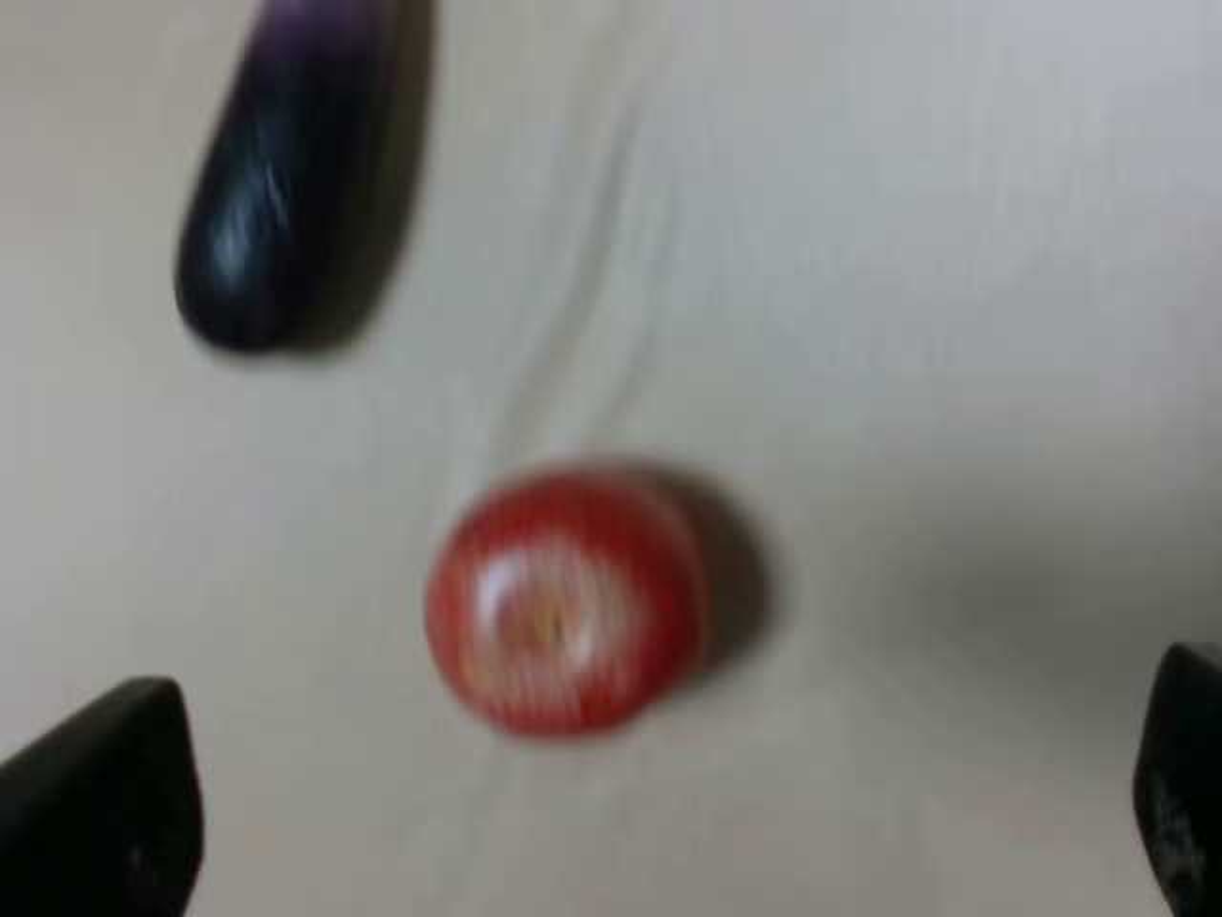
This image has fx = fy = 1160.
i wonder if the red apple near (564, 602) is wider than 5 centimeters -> yes
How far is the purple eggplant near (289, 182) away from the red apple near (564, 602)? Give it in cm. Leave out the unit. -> 13.6
